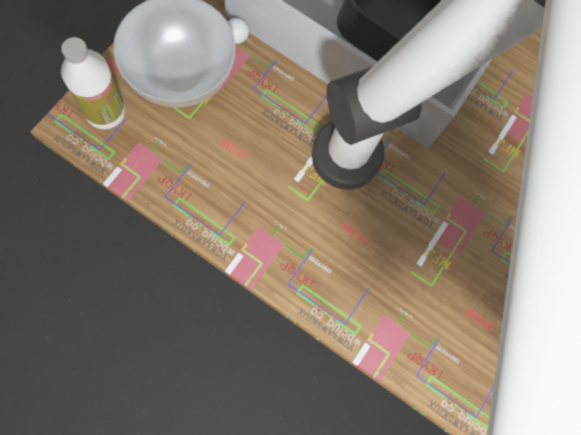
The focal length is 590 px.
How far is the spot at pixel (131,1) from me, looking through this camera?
Looking through the camera, the spot at pixel (131,1) is about 204.0 centimeters away.

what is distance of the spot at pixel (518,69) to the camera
From the viewpoint of this photo, the spot at pixel (518,69) is 100.5 centimeters away.

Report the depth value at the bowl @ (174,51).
From where the picture was taken, the bowl @ (174,51) is about 95.3 centimeters away.

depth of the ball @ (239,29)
The distance from the camera to the ball @ (239,29) is 93.6 centimeters.

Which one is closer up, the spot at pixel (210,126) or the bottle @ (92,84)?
Checking the spot at pixel (210,126) against the bottle @ (92,84), the one with less depth is the bottle @ (92,84).

